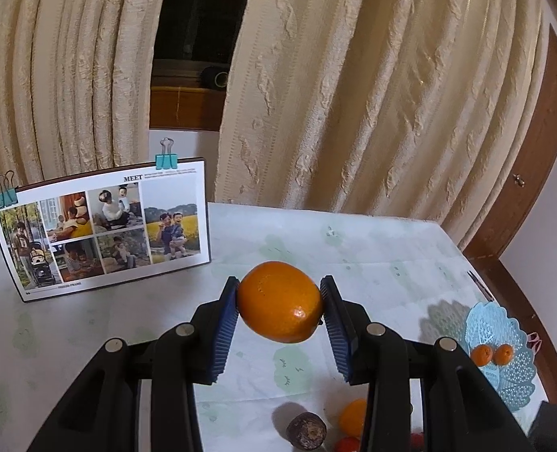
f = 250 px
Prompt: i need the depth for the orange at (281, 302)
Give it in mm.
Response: 101

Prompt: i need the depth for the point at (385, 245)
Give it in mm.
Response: 453

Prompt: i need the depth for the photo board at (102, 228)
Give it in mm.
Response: 230

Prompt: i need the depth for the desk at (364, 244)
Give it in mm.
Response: 441

